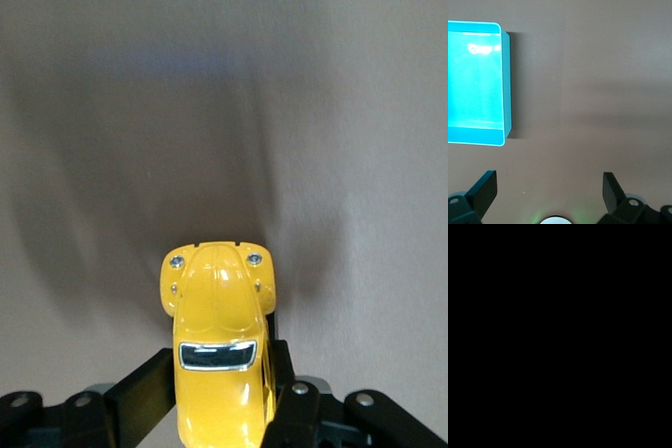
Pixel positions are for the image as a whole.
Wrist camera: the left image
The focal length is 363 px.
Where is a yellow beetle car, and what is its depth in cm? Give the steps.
Location: (217, 350)
Edges: (174, 344), (268, 344)
Apparent span = 268 - 174 = 94 px
Actual span ≈ 3.5 cm
Distance from the camera = focal length * actual span / apparent span = 363 * 3.5 / 94 = 13.5 cm
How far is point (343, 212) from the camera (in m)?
0.15
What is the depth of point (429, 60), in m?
0.14
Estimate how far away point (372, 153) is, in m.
0.14
